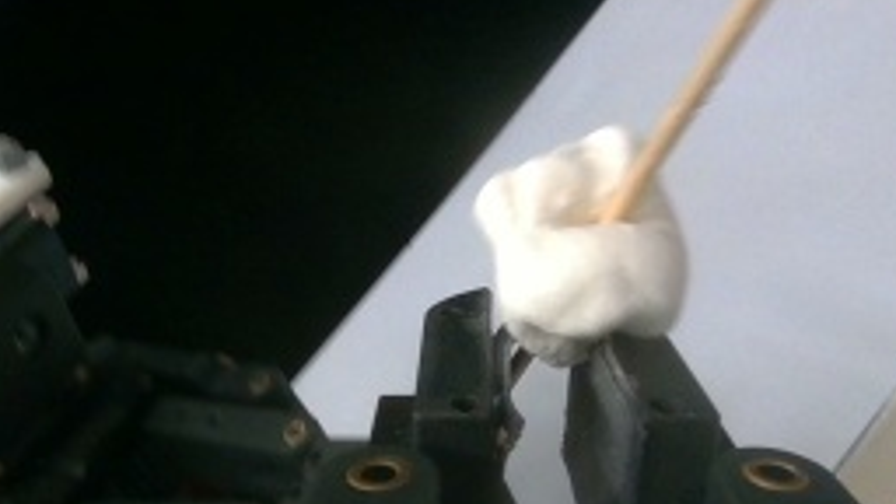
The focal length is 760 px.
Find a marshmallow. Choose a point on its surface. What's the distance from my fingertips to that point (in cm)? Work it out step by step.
Where the fingertips would meet: pixel (517, 362), depth ~ 11.2 cm
Marshmallow: pixel (589, 278), depth ~ 8.9 cm
Forward = object depth - fingertip depth = 8.9 - 11.2 = -2.3 cm
Right of the fingertips ~ 0.7 cm
Down from the fingertips ~ -1.1 cm
Straight-line distance = sqrt(forward**2 + right**2 + down**2) = sqrt((-2.3)**2 + 0.7**2 + (-1.1)**2) = 2.6 cm
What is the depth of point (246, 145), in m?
1.00
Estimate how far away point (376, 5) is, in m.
1.01
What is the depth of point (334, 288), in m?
1.11
